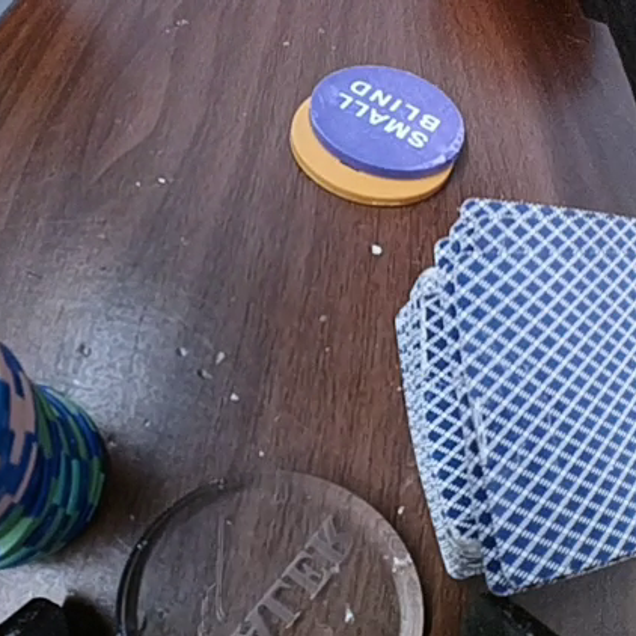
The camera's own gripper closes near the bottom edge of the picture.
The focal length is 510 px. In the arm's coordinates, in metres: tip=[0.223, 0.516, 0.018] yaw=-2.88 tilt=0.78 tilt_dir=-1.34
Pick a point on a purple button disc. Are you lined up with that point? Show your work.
Purple button disc: pixel (383, 121)
Going straight down, the gripper lands at: (266, 629)
Offset right in the image ≈ 0.036 m
Offset up in the image ≈ 0.128 m
Image right, in the arm's axes = (cos(yaw), sin(yaw)) = (cos(-2.88), sin(-2.88)) = (-0.966, -0.259)
Image up, in the arm's axes = (-sin(yaw), cos(yaw)) = (0.259, -0.966)
Move = offset right × image right + offset up × image up = 0.036 × (-0.966, -0.259) + 0.128 × (0.259, -0.966) = (-0.002, -0.133) m
New position = tip + move = (0.223, 0.516) + (-0.002, -0.133) = (0.221, 0.383) m
Length of the move = √((-0.002)² + (-0.133)²) = 0.133 m
Lined up (within 0.02 m)? 0.133 ≥ 0.02, so no
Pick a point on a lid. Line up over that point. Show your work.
Lid: pixel (270, 596)
Going straight down, the gripper lands at: (266, 629)
Offset right in the image ≈ 0.001 m
Offset up in the image ≈ 0.007 m
Image right, in the arm's axes = (cos(yaw), sin(yaw)) = (cos(-2.88), sin(-2.88)) = (-0.966, -0.259)
Image up, in the arm's axes = (-sin(yaw), cos(yaw)) = (0.259, -0.966)
Move = offset right × image right + offset up × image up = 0.001 × (-0.966, -0.259) + 0.007 × (0.259, -0.966) = (0.001, -0.007) m
New position = tip + move = (0.223, 0.516) + (0.001, -0.007) = (0.224, 0.509) m
Length of the move = √(0.001² + (-0.007)²) = 0.007 m
Lined up already (within 0.02 m)? 0.007 < 0.02, so yes
